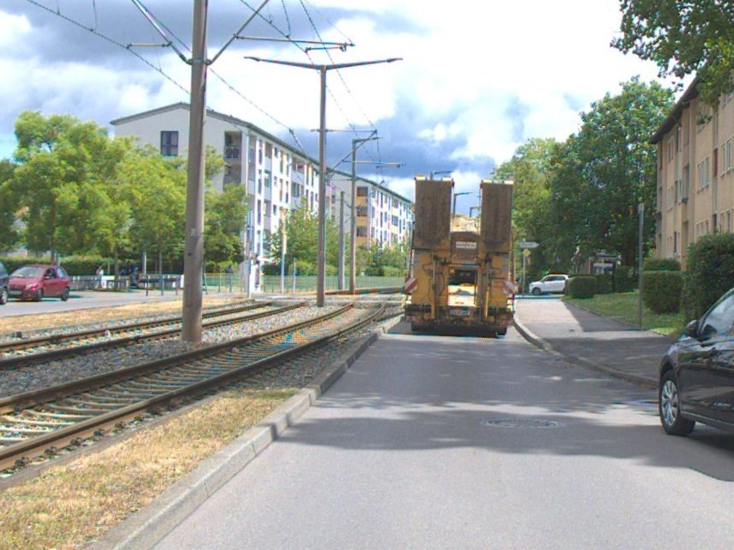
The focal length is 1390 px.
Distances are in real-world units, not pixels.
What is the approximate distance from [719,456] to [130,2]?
20.1 meters

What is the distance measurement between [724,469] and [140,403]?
28.2ft

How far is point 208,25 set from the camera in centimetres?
2846

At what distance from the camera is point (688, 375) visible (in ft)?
42.0

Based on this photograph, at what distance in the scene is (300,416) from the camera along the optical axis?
13.8 metres

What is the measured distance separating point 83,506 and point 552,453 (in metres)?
4.50

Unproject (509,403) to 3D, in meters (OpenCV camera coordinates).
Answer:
(1.64, 1.42, 15.91)

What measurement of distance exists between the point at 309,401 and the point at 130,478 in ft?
18.3

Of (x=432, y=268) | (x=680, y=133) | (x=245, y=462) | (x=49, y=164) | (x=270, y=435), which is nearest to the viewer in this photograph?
(x=245, y=462)

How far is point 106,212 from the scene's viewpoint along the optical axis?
2499 inches

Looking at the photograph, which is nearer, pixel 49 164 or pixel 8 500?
pixel 8 500

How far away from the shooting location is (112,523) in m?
7.93

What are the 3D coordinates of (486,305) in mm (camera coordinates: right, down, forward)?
(2732, 683, 31625)

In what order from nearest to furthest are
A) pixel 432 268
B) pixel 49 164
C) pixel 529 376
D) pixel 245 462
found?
pixel 245 462, pixel 529 376, pixel 432 268, pixel 49 164

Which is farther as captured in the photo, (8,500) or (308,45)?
(308,45)

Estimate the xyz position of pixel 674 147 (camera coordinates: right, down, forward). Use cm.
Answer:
(1759, -697, 7817)

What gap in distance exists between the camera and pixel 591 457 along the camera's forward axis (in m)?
11.2

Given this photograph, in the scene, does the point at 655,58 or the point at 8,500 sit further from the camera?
the point at 655,58

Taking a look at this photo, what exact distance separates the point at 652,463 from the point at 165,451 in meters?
3.82

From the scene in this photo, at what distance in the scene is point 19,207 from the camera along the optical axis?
62.1 meters

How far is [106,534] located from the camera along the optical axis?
24.6 ft

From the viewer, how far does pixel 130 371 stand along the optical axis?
21862 millimetres

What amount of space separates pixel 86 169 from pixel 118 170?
5.55ft
